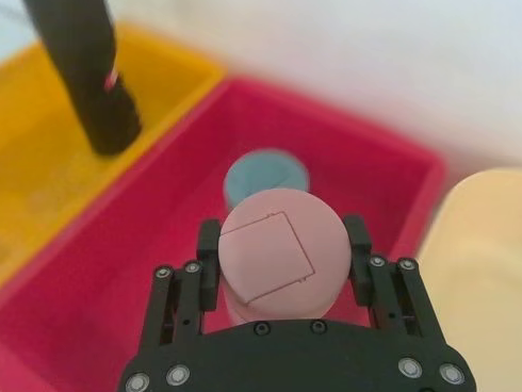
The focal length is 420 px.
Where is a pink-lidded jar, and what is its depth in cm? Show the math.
Position in the image: (283, 250)
Edge pixels: (218, 257), (350, 250)
Span in pixels = sqrt((350 - 218)^2 + (257 - 250)^2) = 132 px
Physical span ≈ 4.7 cm
Depth = focal length * physical span / span in pixels = 420 * 4.7 / 132 = 15.0 cm
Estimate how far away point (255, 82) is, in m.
0.34
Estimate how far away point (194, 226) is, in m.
0.32
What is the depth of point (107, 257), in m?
0.28
